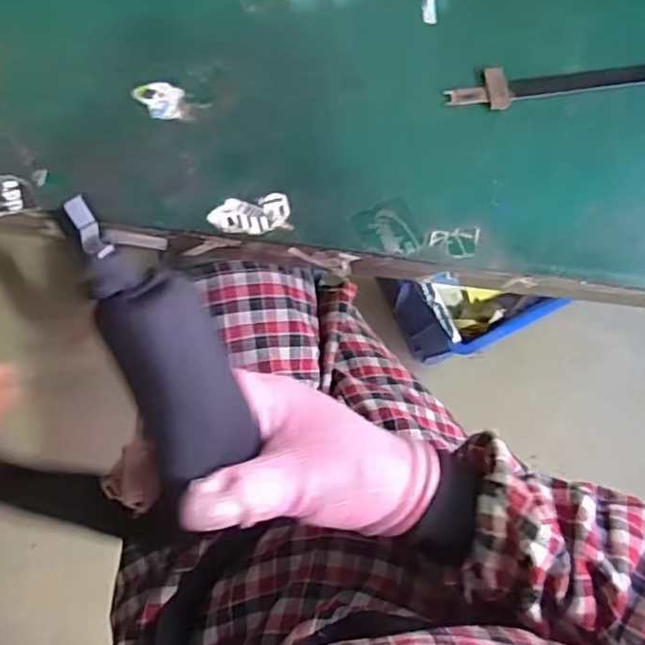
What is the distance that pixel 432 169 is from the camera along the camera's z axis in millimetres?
353

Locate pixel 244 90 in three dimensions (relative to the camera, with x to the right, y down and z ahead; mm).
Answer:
(-42, -131, 356)

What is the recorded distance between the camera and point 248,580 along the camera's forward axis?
1.252 feet

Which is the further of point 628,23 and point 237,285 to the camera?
point 237,285

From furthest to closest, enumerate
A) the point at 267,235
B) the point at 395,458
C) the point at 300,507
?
1. the point at 267,235
2. the point at 395,458
3. the point at 300,507

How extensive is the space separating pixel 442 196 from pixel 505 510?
0.18 meters

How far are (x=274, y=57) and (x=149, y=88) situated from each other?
0.07 metres

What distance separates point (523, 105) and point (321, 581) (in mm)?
314

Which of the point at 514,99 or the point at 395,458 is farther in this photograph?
the point at 514,99

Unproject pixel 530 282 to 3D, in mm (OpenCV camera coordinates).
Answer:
(133, -25, 370)

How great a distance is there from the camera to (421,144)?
354 millimetres

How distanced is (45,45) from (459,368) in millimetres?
833

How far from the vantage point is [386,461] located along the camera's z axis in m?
0.29

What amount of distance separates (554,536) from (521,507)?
24 mm

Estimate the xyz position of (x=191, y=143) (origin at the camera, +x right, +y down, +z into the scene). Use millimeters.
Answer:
(-70, -98, 350)

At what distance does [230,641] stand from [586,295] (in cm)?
31.7

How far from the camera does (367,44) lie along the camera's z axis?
36.3 cm

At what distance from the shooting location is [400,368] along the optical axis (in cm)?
51.0

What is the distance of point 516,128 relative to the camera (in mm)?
358

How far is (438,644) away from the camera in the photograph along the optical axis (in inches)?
9.68

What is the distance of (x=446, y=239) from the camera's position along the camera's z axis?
0.35m

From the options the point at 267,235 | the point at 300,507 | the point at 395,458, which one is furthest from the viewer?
the point at 267,235

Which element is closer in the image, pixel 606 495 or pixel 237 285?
pixel 606 495
